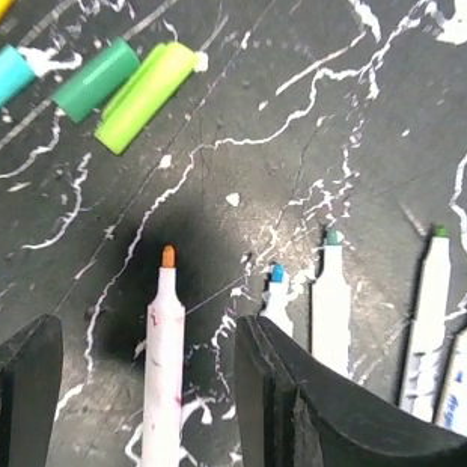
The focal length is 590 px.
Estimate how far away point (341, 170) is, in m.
0.204
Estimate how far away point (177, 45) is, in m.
0.192
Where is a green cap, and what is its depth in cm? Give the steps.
Position in the image: (110, 68)
Edges: (63, 110), (132, 48)
Size in pixels = √((132 - 63)² + (110 - 48)²) = 93 px
Actual size ≈ 3.0 cm
Distance from the camera = focal length × actual size / size in pixels = 590 × 3.0 / 93 = 19.0 cm
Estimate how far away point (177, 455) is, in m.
0.209
